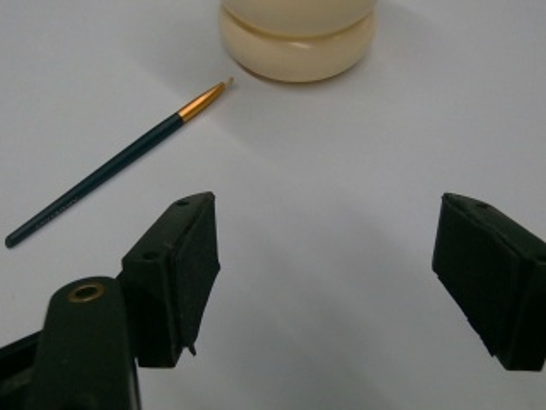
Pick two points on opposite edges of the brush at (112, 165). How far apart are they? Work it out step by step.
True span ≈ 15.0 cm
Edge pixels: (5, 243), (231, 81)
Apparent span = √((231 − 5)² + (243 − 81)²) = 278 px
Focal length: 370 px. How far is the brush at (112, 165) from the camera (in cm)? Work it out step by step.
Depth = focal length × true span / apparent span = 370 × 15.0 / 278 = 20.0 cm
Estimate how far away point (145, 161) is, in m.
0.21
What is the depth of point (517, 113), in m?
0.23
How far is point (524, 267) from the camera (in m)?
0.07
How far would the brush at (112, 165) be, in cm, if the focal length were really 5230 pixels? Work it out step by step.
Depth = focal length × true span / apparent span = 5230 × 15.0 / 278 = 282.2 cm
